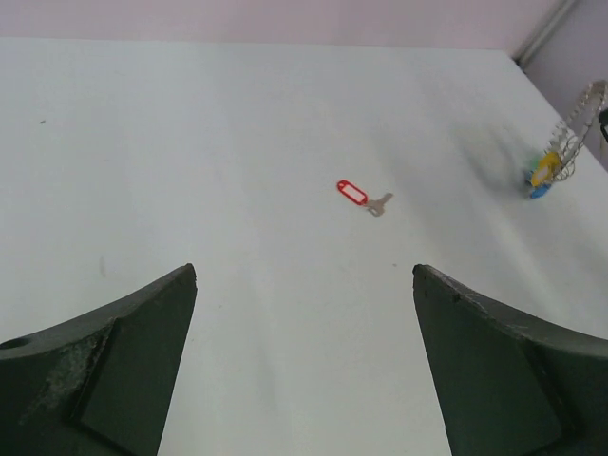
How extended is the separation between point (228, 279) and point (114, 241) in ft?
0.425

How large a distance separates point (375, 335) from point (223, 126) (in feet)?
1.140

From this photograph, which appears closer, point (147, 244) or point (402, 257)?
point (147, 244)

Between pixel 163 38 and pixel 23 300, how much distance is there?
439mm

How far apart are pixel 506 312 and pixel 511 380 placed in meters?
0.024

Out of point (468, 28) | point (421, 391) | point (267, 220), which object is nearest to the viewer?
point (421, 391)

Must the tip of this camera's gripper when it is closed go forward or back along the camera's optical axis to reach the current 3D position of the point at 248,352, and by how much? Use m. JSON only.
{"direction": "forward", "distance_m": 0.226}

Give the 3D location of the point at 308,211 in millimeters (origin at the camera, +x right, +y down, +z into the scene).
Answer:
(1, -25, 485)

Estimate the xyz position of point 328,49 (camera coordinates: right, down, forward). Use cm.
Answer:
(3.9, -33.4, 68.1)

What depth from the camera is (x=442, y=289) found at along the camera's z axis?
11.9cm

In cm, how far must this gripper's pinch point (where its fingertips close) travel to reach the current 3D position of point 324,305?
28.2

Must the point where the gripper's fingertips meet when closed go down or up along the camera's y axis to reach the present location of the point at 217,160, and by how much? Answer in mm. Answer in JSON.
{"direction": "up", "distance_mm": 112}

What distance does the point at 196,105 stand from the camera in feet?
1.749

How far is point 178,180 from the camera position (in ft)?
1.516

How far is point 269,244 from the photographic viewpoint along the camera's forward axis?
44.6cm

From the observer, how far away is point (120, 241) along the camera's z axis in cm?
40.2

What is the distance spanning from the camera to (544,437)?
0.071 meters

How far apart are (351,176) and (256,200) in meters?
0.149

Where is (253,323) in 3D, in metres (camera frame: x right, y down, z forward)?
(-0.057, 0.098, 0.392)

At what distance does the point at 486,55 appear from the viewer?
0.816 m

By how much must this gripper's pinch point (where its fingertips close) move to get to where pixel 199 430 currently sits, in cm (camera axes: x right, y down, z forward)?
(-9.4, 16.1, 18.0)

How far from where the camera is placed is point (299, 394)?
1.203ft

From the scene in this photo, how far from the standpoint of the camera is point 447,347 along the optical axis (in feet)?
0.375

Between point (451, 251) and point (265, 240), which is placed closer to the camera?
point (265, 240)

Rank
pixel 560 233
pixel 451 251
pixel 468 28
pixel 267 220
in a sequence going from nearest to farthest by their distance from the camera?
pixel 267 220 → pixel 451 251 → pixel 560 233 → pixel 468 28

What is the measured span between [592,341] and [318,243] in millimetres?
388
